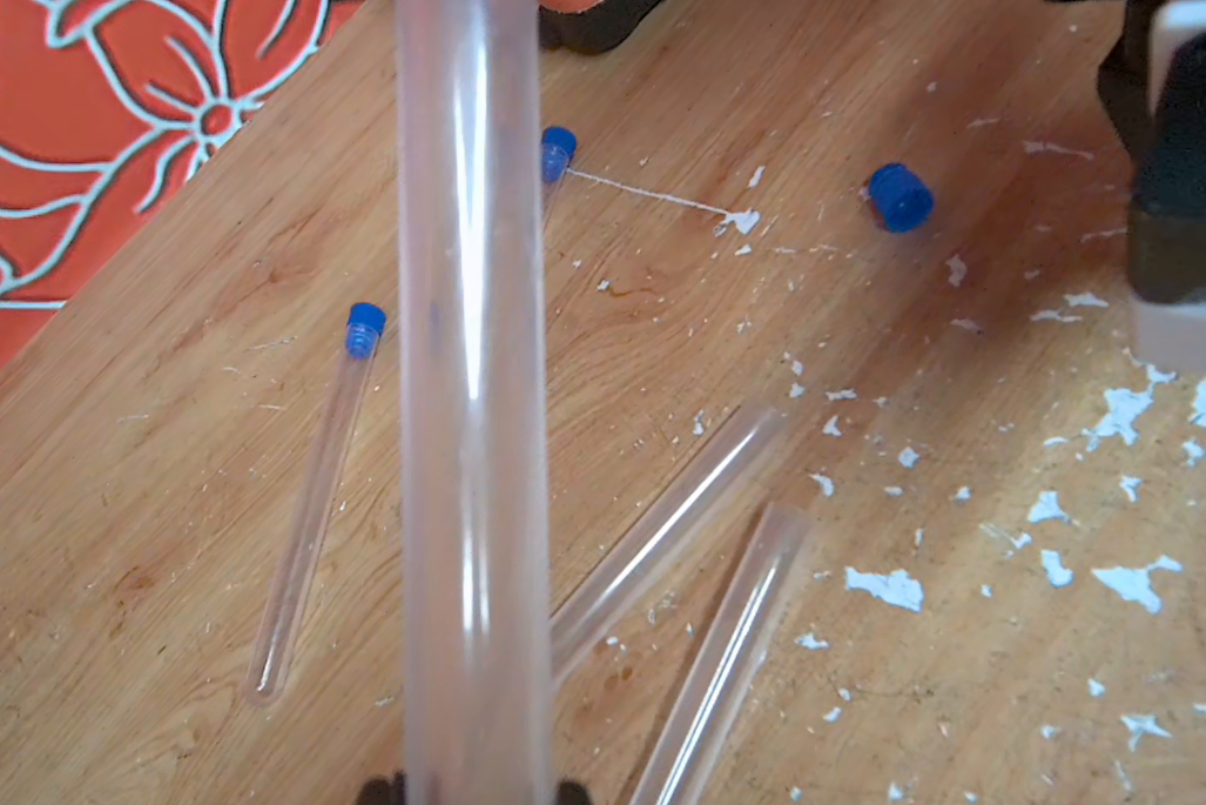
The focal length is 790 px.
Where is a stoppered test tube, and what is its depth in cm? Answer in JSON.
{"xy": [368, 321], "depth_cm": 35.4}
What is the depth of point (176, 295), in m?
0.462
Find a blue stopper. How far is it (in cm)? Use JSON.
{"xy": [900, 193], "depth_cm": 26.1}
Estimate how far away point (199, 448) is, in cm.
38.0
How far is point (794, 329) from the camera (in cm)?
26.8
